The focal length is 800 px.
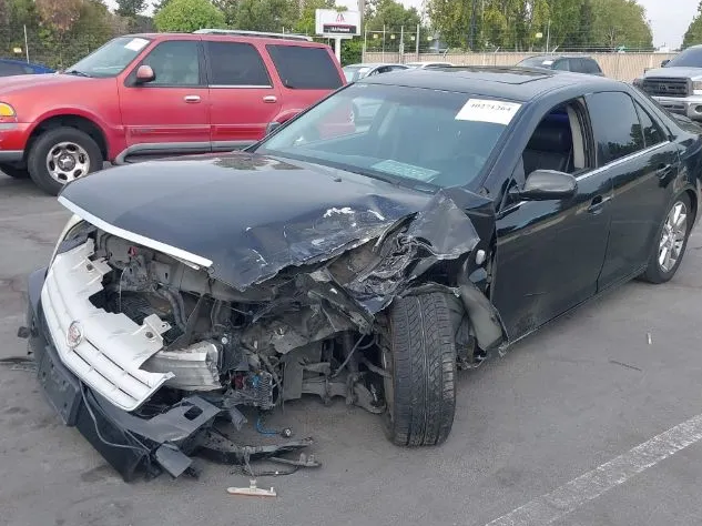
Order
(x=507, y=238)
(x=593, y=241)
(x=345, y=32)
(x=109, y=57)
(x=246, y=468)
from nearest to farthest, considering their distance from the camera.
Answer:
(x=246, y=468) < (x=507, y=238) < (x=593, y=241) < (x=109, y=57) < (x=345, y=32)

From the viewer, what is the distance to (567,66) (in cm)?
2241

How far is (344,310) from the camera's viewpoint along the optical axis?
3.38 metres

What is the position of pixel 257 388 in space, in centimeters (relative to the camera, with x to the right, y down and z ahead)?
(-42, 56, 355)

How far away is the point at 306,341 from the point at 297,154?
162 cm

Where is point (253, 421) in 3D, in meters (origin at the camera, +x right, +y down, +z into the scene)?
(-0.47, 0.76, 3.83)

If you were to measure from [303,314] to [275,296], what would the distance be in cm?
24

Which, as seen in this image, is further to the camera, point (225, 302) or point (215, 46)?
point (215, 46)

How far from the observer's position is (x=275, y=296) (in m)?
3.34

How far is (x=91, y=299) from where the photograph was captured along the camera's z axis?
3.87 m

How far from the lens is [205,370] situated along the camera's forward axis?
10.9ft

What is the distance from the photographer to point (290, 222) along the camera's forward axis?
336 centimetres

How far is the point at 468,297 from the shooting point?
3.81 m

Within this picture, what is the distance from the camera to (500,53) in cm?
3836

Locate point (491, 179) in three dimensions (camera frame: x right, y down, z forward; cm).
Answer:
(72, -43, 412)

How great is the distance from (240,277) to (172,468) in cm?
84

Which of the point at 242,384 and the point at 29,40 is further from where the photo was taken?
the point at 29,40

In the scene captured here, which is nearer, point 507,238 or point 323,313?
point 323,313

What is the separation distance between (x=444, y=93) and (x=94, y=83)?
551 centimetres

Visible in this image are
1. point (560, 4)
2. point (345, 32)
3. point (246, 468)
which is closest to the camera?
point (246, 468)

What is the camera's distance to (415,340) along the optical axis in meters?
3.48

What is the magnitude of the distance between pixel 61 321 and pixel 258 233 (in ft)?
3.66

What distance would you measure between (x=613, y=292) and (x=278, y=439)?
343 centimetres
